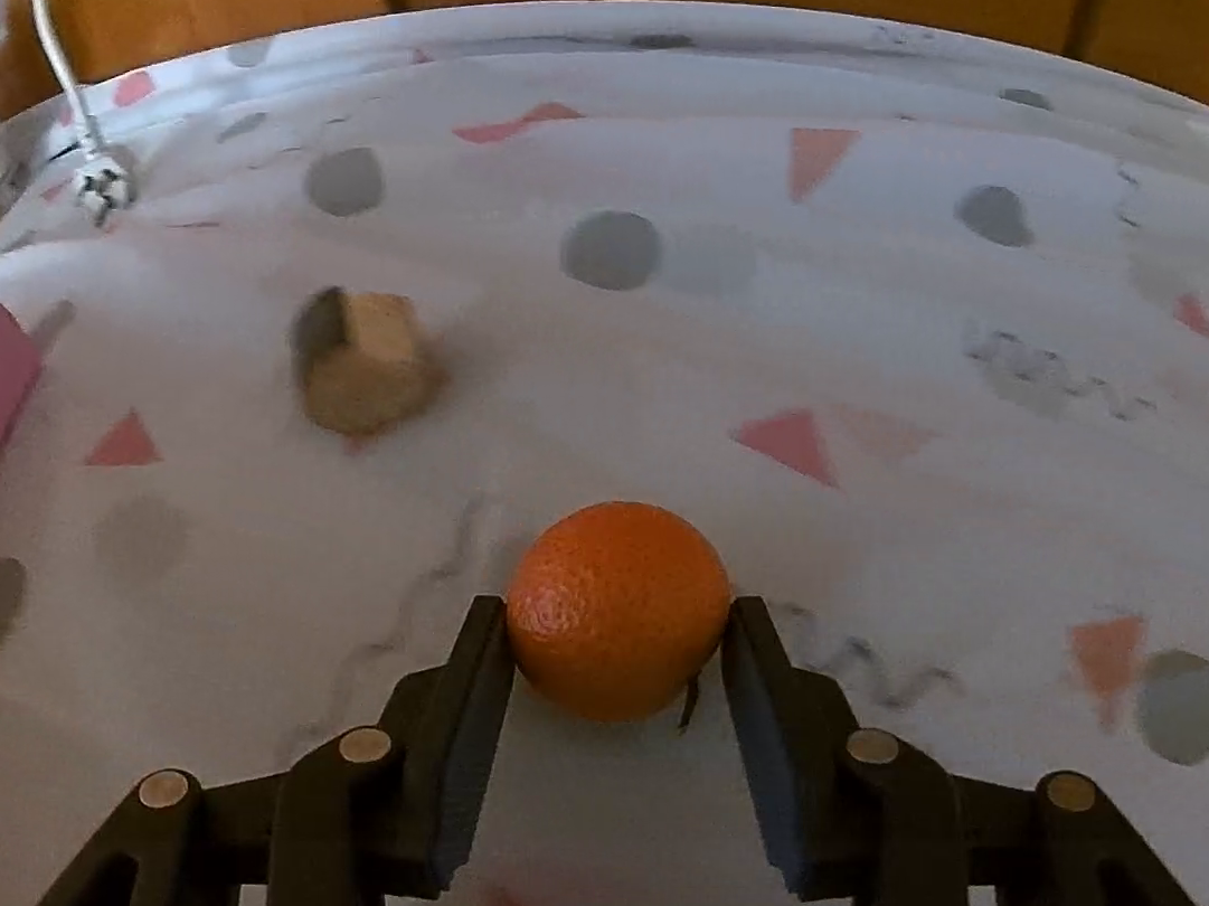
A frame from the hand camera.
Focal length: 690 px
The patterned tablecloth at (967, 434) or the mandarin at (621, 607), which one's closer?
the mandarin
